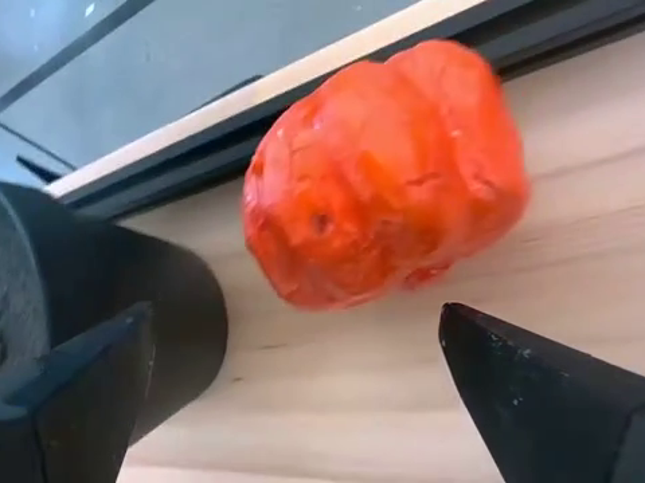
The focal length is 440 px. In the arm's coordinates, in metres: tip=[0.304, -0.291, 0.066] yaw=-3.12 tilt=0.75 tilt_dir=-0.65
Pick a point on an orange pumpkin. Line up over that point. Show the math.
Orange pumpkin: pixel (387, 188)
Spot straight below the gripper: (326, 315)
Gap right in the image ~ 0.024 m
Gap up in the image ~ 0.030 m
Image right, in the arm's axes = (cos(yaw), sin(yaw)) = (cos(-3.12), sin(-3.12)) = (-1.000, -0.022)
Image up, in the arm's axes = (-sin(yaw), cos(yaw)) = (0.022, -1.000)
Move = gap right * image right + gap up * image up = 0.024 * (-1.000, -0.022) + 0.030 * (0.022, -1.000) = (-0.023, -0.031) m
New position = tip + move = (0.304, -0.291) + (-0.023, -0.031) = (0.281, -0.322) m
Distance to move = sqrt((-0.023)**2 + (-0.031)**2) = 0.039 m
Lined up to begin with (within 0.02 m)? 0.039 >= 0.02, so no
